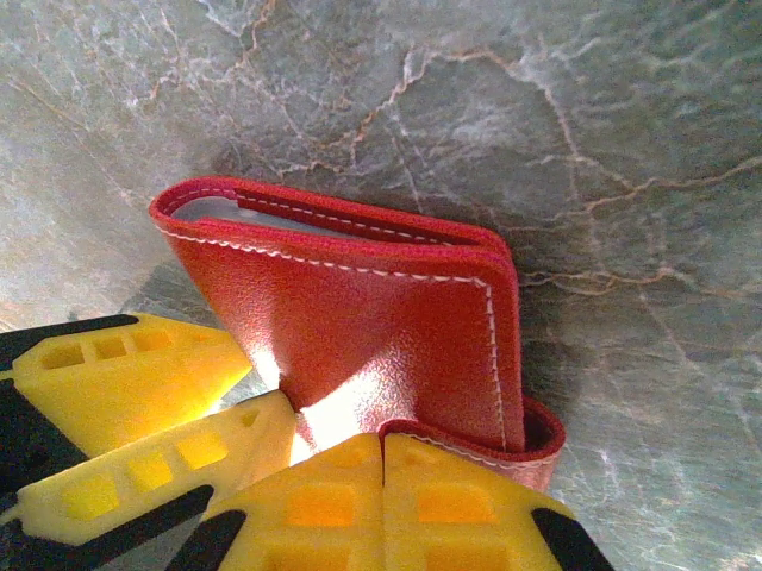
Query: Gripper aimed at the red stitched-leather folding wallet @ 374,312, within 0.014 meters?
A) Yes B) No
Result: B)
